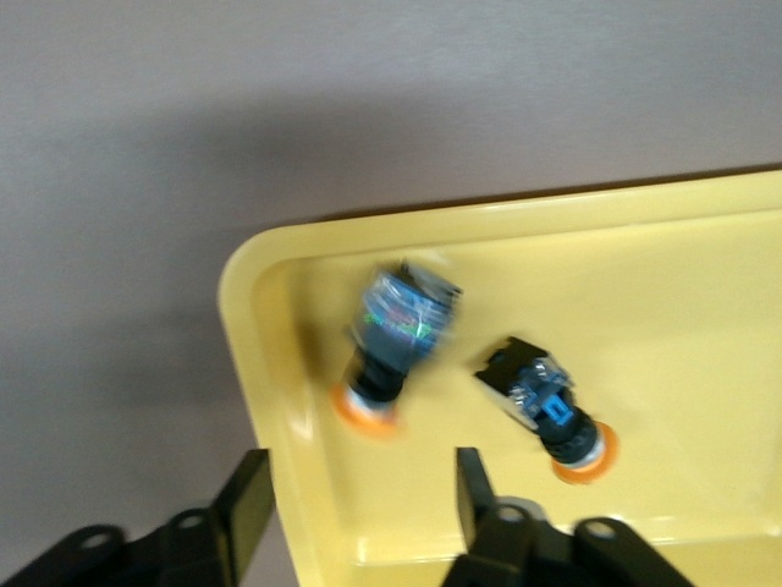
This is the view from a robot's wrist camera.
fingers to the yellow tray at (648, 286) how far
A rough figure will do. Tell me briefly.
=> I'd put it at 17 cm.
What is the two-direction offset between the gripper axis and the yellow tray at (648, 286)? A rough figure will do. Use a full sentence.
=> It's 14 cm right and 6 cm up in the gripper's frame.
